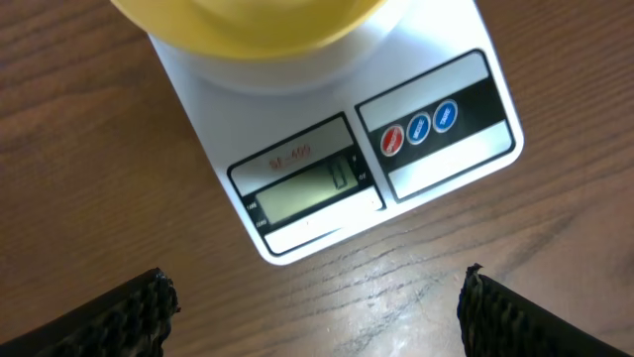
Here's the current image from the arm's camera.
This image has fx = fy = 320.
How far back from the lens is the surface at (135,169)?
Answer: 19.1 centimeters
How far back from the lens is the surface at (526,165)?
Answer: 17.9 centimeters
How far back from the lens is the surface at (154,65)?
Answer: 18.5 centimeters
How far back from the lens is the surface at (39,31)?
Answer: 18.7 centimeters
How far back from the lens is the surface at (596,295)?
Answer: 18.3 centimeters
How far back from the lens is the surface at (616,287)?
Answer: 18.2 centimeters
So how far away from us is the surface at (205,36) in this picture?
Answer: 12.2 centimeters
